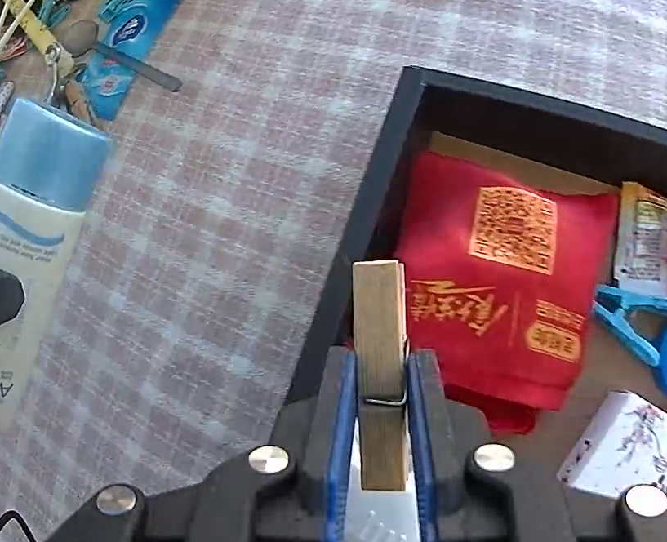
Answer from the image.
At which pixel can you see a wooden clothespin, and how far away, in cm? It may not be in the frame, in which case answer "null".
<380, 349>, 11.6 cm
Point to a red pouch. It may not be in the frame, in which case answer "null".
<503, 292>
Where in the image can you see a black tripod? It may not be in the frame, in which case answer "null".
null
